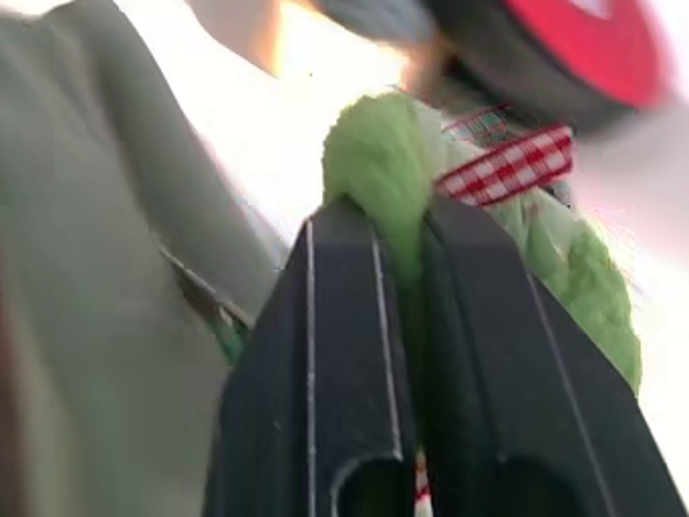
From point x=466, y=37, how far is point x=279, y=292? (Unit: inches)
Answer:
about 16.1in
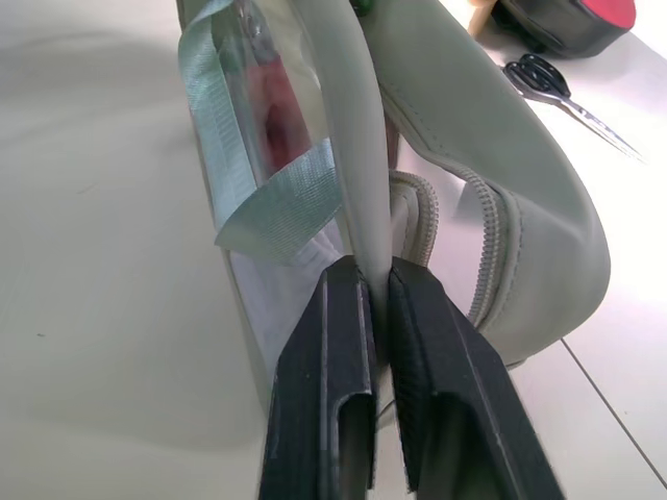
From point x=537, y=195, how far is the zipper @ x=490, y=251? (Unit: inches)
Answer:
about 1.2in
